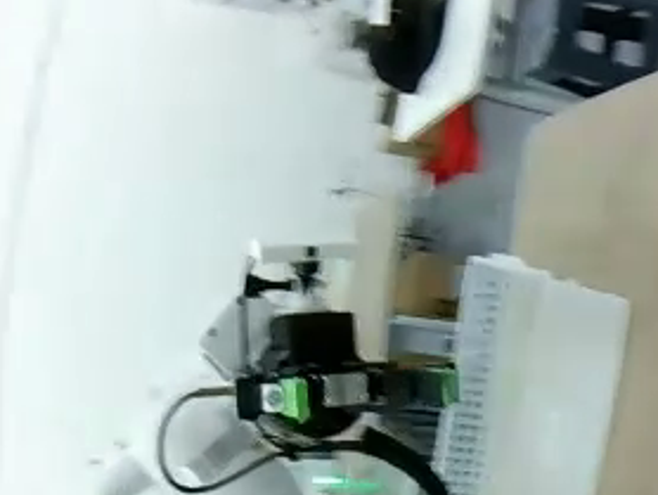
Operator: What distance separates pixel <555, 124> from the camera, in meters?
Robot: 0.846 meters.
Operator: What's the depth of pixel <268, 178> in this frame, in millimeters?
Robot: 4160 millimeters.
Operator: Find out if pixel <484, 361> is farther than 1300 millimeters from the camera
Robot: No.
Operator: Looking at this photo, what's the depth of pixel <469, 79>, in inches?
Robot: 46.9 inches.
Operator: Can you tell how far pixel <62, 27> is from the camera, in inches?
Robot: 157.0 inches.
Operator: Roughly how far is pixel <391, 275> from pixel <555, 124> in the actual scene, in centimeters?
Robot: 85.0 centimeters.
